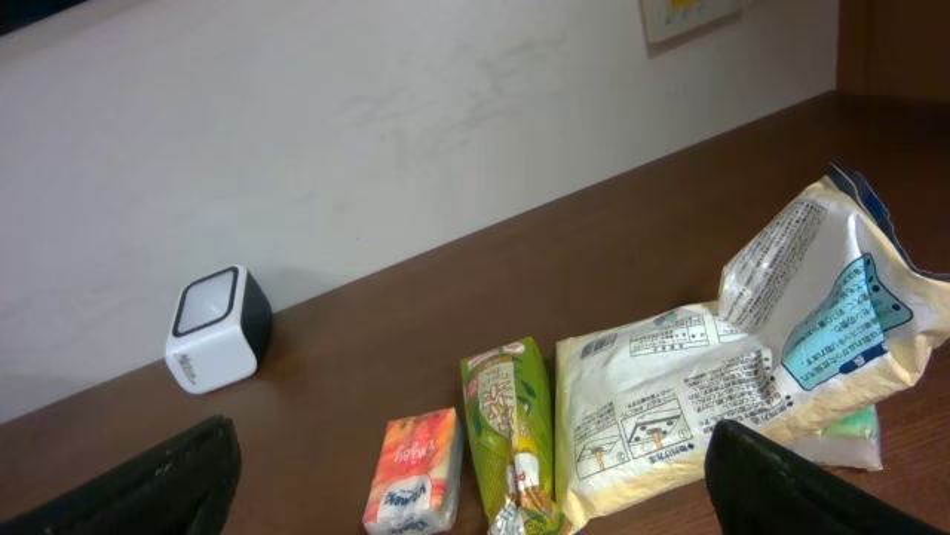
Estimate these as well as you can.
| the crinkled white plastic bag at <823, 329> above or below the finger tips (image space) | Above |
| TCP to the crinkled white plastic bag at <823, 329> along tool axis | 97 millimetres |
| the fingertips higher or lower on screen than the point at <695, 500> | Higher |
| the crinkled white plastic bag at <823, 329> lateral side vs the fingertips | Right |
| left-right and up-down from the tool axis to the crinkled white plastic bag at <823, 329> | 144 millimetres right, 34 millimetres down |
